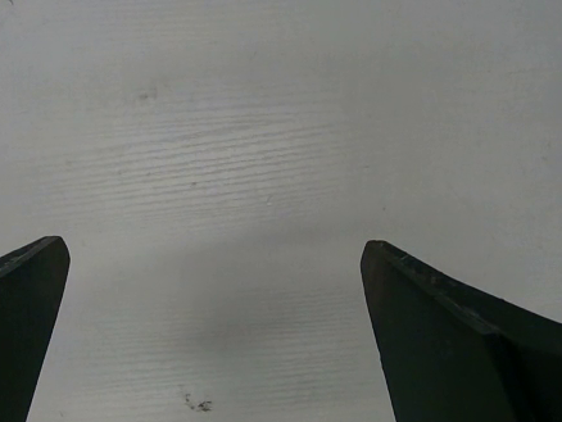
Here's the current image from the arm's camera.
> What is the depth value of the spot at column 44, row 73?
About 28.5 centimetres
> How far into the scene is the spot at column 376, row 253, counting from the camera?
About 14.1 centimetres
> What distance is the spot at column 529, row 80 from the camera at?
About 30.8 centimetres
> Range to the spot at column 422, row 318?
About 10.7 centimetres
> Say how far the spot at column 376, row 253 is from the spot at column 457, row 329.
About 5.0 centimetres
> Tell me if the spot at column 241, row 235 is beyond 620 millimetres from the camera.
No
